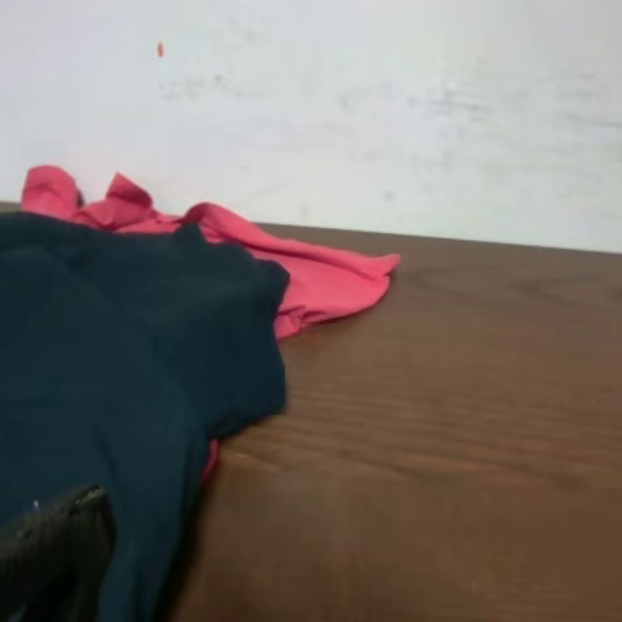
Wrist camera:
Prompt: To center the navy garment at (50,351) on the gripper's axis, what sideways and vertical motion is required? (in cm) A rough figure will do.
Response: 17 cm to the left / 7 cm down

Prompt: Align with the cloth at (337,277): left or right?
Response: left

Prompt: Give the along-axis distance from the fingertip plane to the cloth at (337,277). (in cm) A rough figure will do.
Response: about 40 cm

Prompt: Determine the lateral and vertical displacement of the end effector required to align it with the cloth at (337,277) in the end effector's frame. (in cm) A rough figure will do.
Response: 4 cm to the left / 12 cm down

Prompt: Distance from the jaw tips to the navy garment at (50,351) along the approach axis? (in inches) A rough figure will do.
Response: about 7 in

